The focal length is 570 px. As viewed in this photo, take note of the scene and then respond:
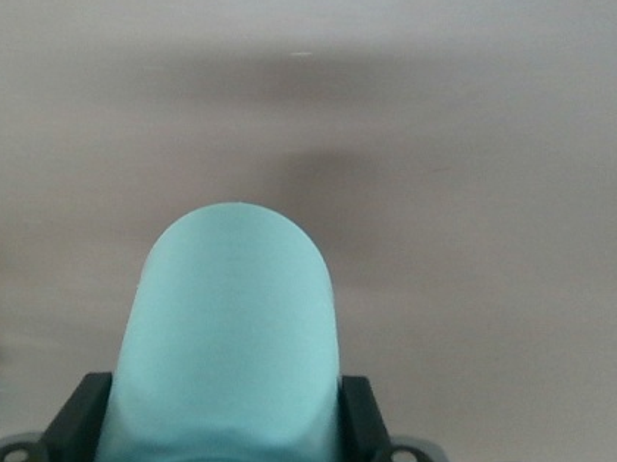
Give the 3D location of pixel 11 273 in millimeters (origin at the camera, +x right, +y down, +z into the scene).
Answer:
(-205, 30, 380)

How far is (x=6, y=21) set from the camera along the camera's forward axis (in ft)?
1.045

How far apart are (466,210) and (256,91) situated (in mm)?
151

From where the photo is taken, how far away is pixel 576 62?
33.1 cm

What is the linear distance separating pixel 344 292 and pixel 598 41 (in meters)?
0.213

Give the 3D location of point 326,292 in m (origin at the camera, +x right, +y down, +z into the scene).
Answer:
(0.005, 0.019, 0.180)

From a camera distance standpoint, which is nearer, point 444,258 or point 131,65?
point 131,65

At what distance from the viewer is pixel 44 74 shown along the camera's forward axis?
1.084ft

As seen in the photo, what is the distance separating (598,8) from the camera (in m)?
0.321

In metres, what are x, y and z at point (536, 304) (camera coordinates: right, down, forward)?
(0.150, 0.048, 0.390)

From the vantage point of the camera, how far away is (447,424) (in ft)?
1.396

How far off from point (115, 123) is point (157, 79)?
0.039 metres

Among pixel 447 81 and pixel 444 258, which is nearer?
pixel 447 81

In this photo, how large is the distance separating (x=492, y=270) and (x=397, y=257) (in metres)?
0.063

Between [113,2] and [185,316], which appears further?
[113,2]

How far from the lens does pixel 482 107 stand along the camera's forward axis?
34.1 centimetres

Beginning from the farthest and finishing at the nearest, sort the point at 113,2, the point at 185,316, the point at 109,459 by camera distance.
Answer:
the point at 113,2, the point at 185,316, the point at 109,459

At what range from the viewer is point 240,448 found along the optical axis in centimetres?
11.4

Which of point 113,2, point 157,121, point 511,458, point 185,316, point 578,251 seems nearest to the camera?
point 185,316

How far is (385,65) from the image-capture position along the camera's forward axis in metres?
0.331

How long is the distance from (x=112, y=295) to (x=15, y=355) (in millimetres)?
93

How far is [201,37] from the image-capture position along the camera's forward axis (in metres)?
0.324

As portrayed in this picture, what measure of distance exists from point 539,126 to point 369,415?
26.6cm
